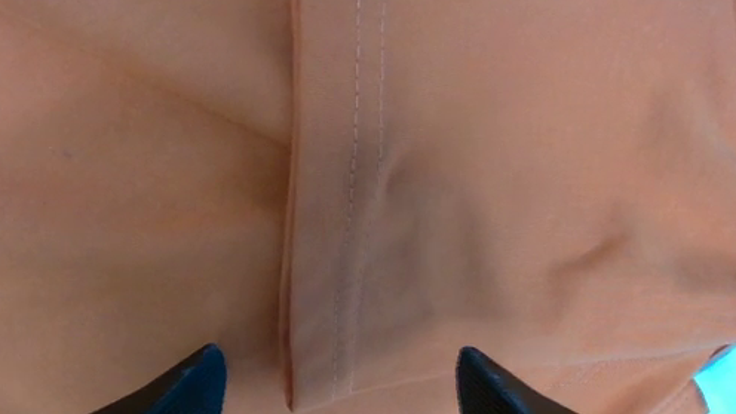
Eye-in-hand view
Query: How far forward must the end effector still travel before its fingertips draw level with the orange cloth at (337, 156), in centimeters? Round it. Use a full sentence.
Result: Moving straight along its axis, the tool tip reaches the level of the orange cloth at (337, 156) after 3 centimeters.
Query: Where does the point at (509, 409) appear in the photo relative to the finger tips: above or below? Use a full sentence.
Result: The point at (509, 409) appears below the finger tips in the photo.
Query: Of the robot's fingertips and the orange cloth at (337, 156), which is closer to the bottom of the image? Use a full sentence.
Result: The robot's fingertips are nearer the bottom of the image than the orange cloth at (337, 156).
